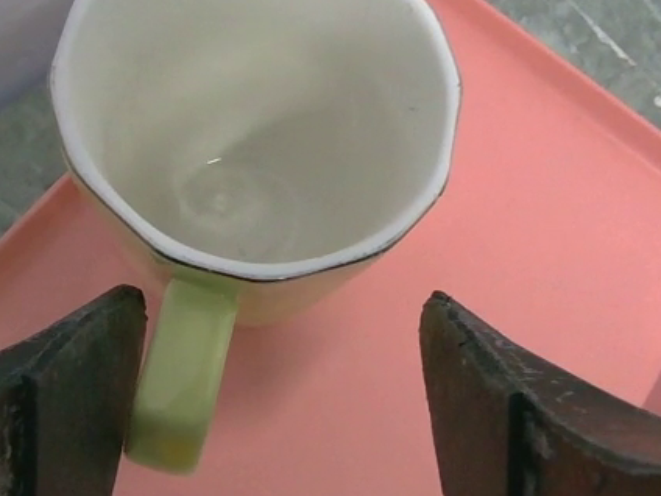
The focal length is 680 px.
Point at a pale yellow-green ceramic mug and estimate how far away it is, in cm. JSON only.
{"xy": [195, 11], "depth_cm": 16.3}
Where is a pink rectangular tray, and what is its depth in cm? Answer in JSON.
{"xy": [586, 239], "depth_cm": 26.0}
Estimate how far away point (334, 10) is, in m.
0.159
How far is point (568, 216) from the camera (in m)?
0.262
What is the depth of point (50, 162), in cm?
24.3
